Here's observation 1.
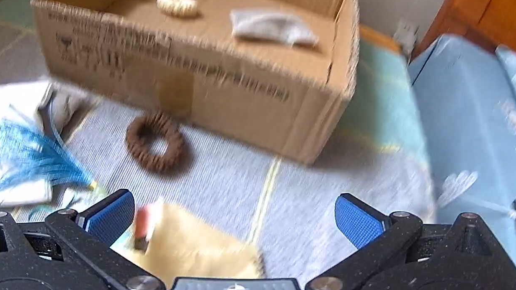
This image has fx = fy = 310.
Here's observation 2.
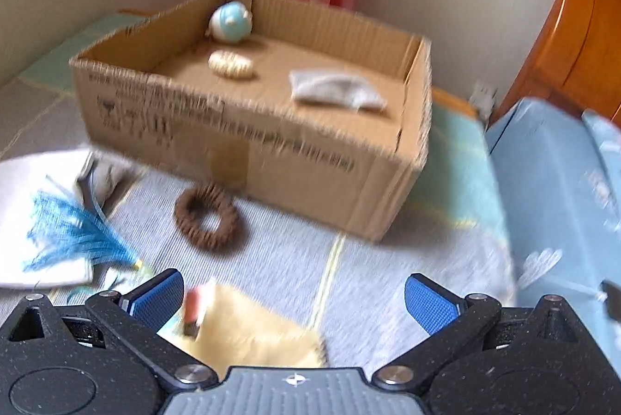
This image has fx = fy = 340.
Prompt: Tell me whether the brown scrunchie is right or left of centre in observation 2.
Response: left

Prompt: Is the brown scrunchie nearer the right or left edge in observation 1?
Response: left

